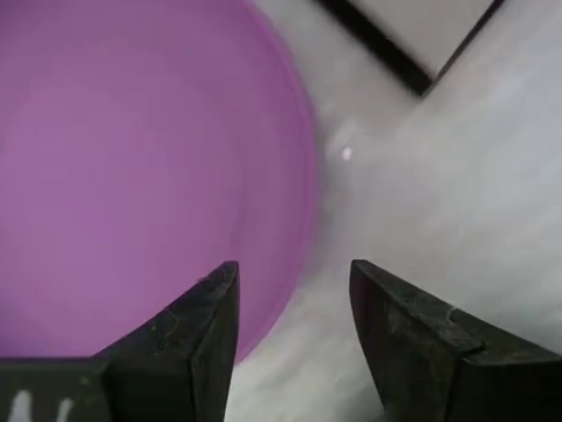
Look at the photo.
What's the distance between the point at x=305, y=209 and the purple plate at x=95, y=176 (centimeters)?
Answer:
11.6 cm.
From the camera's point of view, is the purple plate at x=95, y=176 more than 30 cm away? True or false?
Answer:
False.
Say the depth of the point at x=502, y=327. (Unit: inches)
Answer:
7.0 in.
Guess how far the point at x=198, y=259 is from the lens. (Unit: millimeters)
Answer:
193 mm.
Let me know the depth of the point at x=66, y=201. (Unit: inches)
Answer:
8.2 in.
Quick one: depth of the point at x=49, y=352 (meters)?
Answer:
0.210 m.
